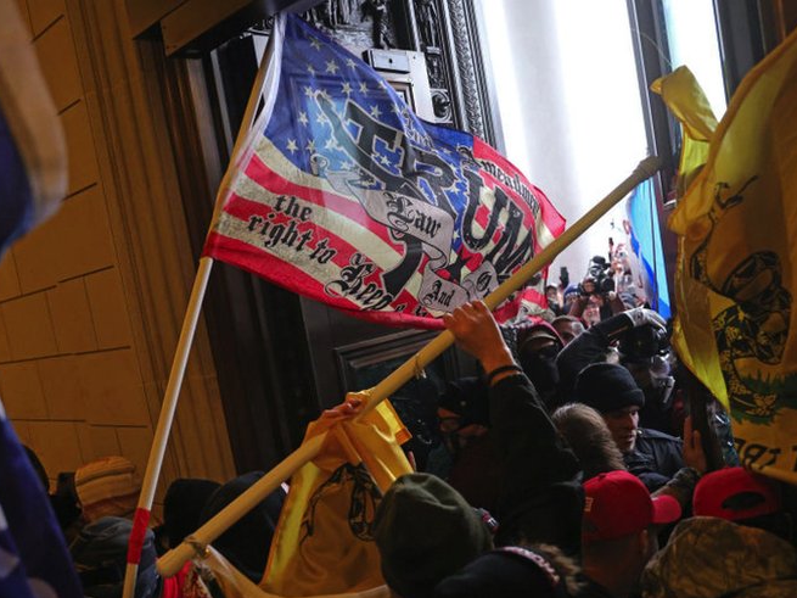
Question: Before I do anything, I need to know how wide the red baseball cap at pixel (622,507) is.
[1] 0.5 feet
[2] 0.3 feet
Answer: 1

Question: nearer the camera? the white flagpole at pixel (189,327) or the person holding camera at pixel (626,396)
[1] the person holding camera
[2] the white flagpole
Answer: 2

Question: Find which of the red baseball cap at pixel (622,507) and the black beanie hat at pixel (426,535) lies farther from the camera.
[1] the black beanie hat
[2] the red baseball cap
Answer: 2

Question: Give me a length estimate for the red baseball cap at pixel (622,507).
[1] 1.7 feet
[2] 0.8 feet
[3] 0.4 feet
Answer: 2

